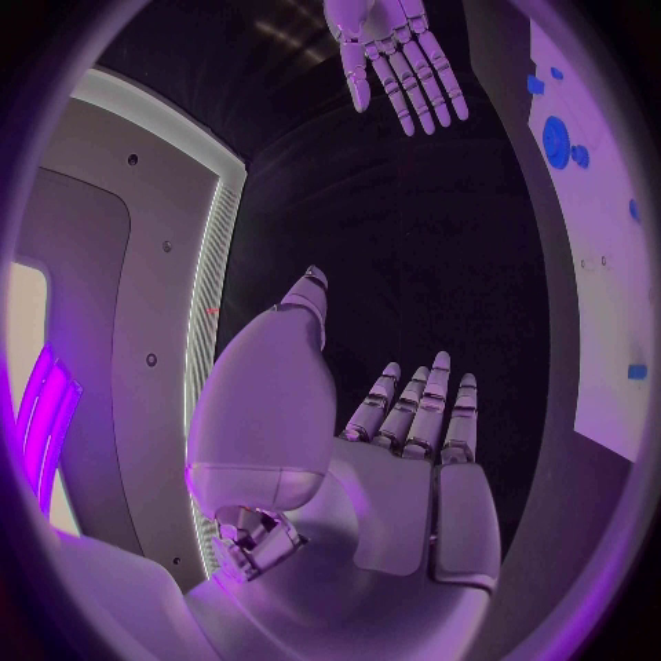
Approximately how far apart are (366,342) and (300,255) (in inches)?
16.82

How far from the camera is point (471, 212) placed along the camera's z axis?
40.1 cm

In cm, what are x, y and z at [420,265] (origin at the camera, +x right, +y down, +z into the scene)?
(24.0, -14.9, 47.6)

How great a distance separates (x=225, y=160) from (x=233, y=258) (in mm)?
840

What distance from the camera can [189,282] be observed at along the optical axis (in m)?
1.04

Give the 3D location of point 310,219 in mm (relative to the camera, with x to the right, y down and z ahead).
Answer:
(-102, -392, 759)

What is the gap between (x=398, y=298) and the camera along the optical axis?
50.1cm

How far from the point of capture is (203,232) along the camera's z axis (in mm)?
1118

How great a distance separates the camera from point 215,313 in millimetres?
1139

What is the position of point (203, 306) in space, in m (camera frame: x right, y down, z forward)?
(-0.891, -0.140, 1.091)

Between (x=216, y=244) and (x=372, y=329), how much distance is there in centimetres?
128.6

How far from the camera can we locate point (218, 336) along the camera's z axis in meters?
1.11

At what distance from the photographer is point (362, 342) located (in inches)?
21.53

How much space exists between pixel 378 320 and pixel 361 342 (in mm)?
71

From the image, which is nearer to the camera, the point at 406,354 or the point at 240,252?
the point at 406,354

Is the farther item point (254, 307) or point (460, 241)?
point (254, 307)

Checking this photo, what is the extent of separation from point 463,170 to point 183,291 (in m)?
1.55

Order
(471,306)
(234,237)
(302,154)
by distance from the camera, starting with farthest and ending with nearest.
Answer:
(234,237)
(302,154)
(471,306)

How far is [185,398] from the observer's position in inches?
37.80

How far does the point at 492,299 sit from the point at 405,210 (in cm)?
33.7

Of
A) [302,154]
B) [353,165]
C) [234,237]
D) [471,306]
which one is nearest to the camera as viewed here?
[471,306]

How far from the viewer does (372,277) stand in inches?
21.98

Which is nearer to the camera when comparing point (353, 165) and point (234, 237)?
point (353, 165)
